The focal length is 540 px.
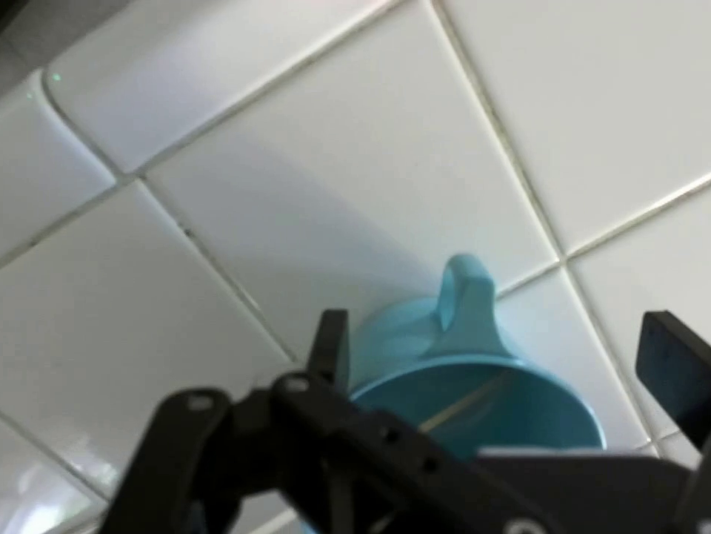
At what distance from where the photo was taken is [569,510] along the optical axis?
8.0 cm

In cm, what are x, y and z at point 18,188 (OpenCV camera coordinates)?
(-11.3, -2.7, 19.2)

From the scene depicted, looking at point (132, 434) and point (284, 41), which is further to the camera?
point (132, 434)

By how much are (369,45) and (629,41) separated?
8.7cm

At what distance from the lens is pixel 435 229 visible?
202 millimetres

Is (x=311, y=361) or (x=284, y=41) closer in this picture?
(x=311, y=361)

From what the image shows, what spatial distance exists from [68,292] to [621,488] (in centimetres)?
19.6

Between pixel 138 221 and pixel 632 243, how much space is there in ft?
0.609

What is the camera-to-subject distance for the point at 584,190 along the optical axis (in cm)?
19.7

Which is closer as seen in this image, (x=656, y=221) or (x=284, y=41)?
(x=284, y=41)

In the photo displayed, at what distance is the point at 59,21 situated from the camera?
1.056 meters

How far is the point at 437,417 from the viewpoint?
23.4 centimetres

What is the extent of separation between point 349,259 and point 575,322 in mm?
99

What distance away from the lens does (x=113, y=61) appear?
17.4cm

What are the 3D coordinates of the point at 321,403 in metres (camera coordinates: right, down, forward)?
(-0.007, 0.027, 0.108)

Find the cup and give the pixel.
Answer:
(472, 337)

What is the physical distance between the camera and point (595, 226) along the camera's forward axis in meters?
0.203

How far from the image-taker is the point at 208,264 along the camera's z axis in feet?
0.676
